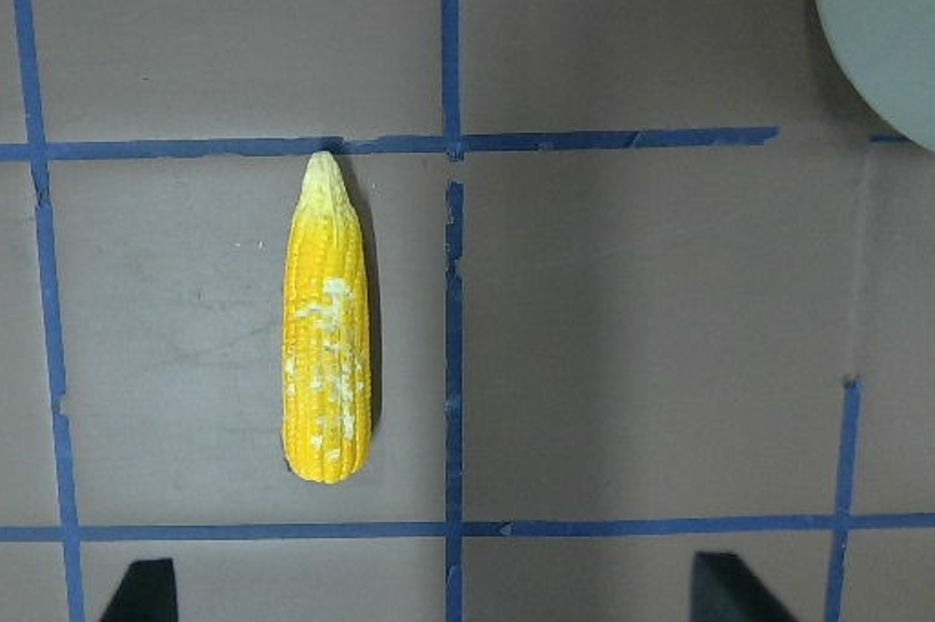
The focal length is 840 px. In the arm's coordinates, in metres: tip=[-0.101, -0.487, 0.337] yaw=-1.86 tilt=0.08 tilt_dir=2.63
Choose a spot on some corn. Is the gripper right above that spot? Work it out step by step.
Corn: at (326, 290)
Spot straight below the gripper: (392, 267)
Error right in the image ≈ -0.037 m
Error up in the image ≈ -0.004 m
Image right, in the arm's axes = (cos(yaw), sin(yaw)) = (cos(-1.86), sin(-1.86)) = (-0.285, -0.958)
Image up, in the arm's axes = (-sin(yaw), cos(yaw)) = (0.958, -0.285)
Move = error right · image right + error up · image up = -0.037 · (-0.285, -0.958) + (-0.004) · (0.958, -0.285) = (0.007, 0.037) m
New position = tip + move = (-0.101, -0.487) + (0.007, 0.037) = (-0.094, -0.450) m
Length of the move = √(0.007² + 0.037²) = 0.038 m
Lined up (within 0.02 m)? 0.038 ≥ 0.02, so no
